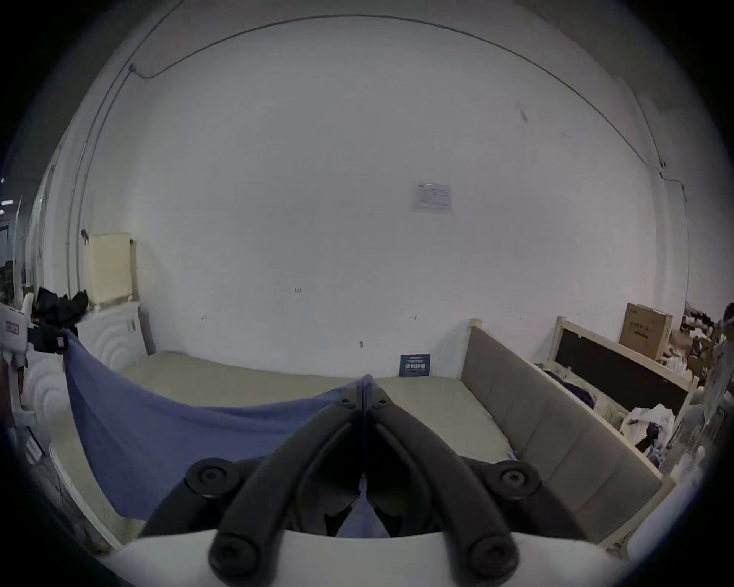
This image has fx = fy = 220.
**Question:** Give the depth of the surface at (280, 254) relative to the camera. Answer in centimeters.
**Answer:** 104 cm

**Question:** Depth of the surface at (397, 378) from the viewer? Answer in centimeters.
**Answer:** 114 cm

**Question:** Please tell me the depth of the surface at (312, 278) as seen from the camera. Answer in centimeters.
**Answer:** 107 cm

**Question:** Who's closer to the camera, the surface at (266, 147) or the surface at (517, 326)?
**Answer:** The surface at (266, 147)

**Question:** Which of the surface at (482, 421) and the surface at (421, 213) is at the greater distance from the camera?
**Answer:** The surface at (421, 213)

